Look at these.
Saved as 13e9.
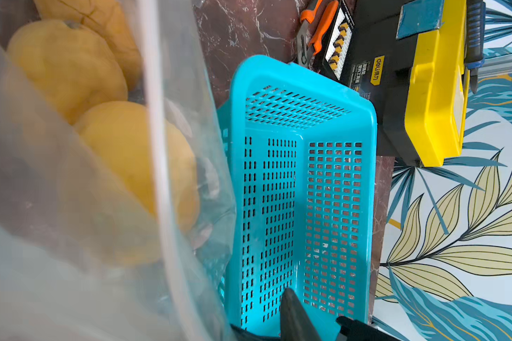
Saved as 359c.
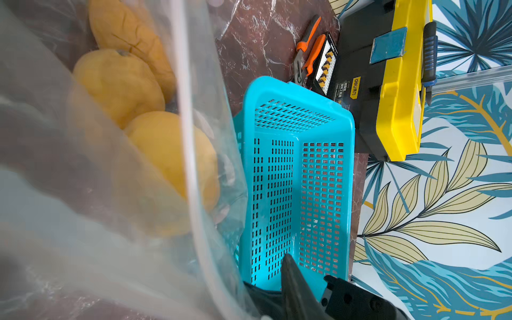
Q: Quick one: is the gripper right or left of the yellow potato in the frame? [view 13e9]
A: Right
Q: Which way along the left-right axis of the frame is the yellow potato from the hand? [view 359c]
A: Left
